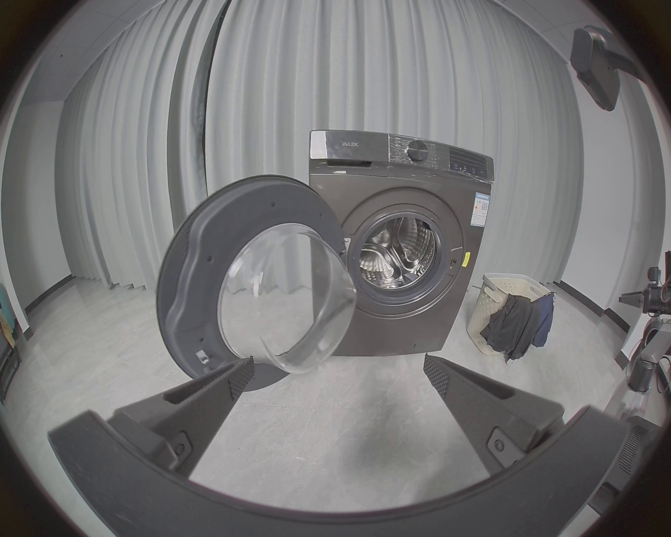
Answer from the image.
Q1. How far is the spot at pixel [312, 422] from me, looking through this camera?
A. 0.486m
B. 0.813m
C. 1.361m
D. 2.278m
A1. A

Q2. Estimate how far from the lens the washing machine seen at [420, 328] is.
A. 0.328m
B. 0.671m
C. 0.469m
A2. B

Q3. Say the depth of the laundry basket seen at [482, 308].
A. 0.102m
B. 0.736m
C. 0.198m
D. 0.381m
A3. B

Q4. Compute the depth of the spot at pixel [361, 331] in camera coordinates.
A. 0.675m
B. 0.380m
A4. A

